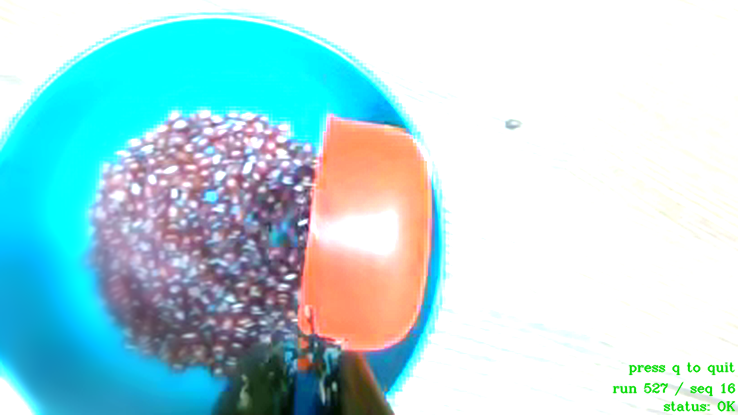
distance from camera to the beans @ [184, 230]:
9.8 inches
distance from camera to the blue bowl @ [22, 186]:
8.2 inches
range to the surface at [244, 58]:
9.4 inches
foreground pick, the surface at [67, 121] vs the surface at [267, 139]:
the surface at [67, 121]
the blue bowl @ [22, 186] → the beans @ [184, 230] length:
2.6 inches
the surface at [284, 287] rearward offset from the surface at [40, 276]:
1.5 inches
